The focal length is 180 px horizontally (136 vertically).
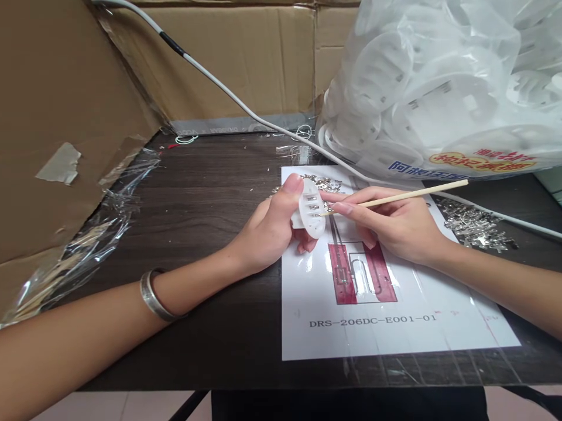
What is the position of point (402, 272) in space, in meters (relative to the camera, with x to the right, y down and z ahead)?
(0.131, 0.089, 0.185)

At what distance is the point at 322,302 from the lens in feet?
0.582

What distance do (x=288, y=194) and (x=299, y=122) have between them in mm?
287

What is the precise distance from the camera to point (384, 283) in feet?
0.593

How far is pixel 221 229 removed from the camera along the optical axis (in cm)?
24.1

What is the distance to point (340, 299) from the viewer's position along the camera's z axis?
0.580 ft

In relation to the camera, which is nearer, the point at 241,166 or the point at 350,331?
the point at 350,331

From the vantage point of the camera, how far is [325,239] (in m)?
0.214

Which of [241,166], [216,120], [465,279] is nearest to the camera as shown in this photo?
[465,279]

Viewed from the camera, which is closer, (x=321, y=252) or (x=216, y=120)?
(x=321, y=252)

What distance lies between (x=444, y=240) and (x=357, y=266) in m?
0.088

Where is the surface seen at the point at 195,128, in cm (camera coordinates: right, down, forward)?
(-14.9, -19.3, 34.3)

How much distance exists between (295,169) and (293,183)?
0.175 meters

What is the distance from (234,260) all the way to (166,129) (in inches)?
13.92

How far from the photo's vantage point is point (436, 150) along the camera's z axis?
156 millimetres

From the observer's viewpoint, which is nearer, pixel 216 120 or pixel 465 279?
pixel 465 279

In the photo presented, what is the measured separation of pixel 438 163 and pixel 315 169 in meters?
0.156

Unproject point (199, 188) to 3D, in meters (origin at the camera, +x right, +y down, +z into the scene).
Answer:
(-0.117, -0.043, 0.283)

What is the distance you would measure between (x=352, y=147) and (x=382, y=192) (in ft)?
0.350

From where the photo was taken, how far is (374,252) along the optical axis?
199 millimetres

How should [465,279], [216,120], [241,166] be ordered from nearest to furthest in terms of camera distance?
1. [465,279]
2. [241,166]
3. [216,120]

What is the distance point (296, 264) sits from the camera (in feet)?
0.660

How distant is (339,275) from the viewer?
18.9 cm
